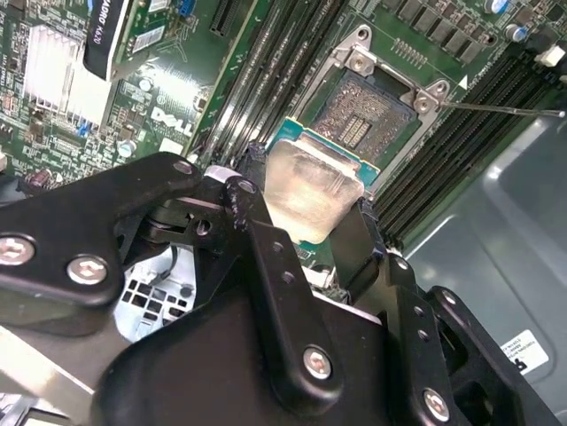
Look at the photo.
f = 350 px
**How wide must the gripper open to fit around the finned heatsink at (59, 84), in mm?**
Approximately 45 mm.

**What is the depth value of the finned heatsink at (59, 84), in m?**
Approximately 0.193 m.

